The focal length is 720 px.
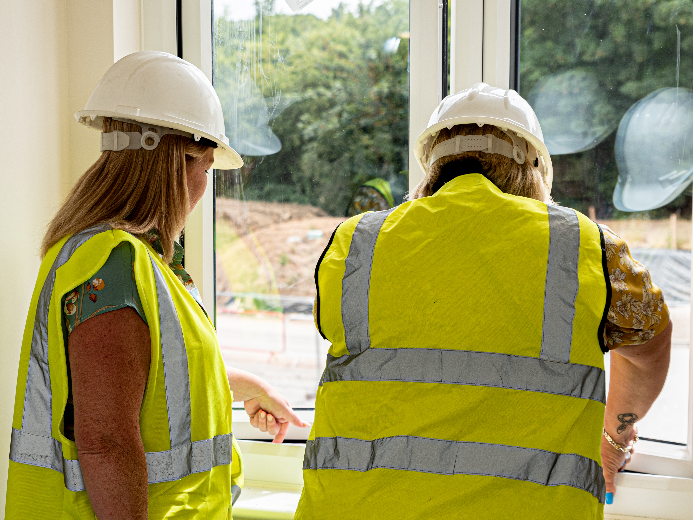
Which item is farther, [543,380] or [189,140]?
[189,140]

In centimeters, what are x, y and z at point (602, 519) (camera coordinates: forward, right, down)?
(113, 40, 41)

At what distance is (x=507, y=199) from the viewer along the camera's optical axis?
1.15 metres

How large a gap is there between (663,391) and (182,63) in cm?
133

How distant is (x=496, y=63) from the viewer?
1.80m

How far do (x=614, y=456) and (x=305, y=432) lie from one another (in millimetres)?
790

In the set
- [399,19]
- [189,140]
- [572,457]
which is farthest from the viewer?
[399,19]

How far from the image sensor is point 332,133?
6.29 ft

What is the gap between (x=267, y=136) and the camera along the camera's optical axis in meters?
1.95

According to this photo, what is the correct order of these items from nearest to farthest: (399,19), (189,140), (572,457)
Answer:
(572,457), (189,140), (399,19)

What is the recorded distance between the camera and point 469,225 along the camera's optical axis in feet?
3.71

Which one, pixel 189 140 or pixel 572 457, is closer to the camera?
pixel 572 457

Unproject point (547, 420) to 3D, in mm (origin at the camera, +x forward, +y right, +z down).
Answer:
(1084, 304, 243)

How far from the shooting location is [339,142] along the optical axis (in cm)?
192

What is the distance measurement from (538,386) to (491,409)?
0.26ft

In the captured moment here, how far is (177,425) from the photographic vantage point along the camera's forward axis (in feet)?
3.92

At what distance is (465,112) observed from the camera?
1348 mm

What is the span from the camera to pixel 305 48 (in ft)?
6.26

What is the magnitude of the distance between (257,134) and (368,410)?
40.6 inches

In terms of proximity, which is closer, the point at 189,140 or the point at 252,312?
the point at 189,140

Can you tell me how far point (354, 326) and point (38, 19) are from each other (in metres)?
1.15

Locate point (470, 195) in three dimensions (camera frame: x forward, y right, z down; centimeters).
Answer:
(117, 20, -11)

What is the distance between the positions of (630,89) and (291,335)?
1061 mm
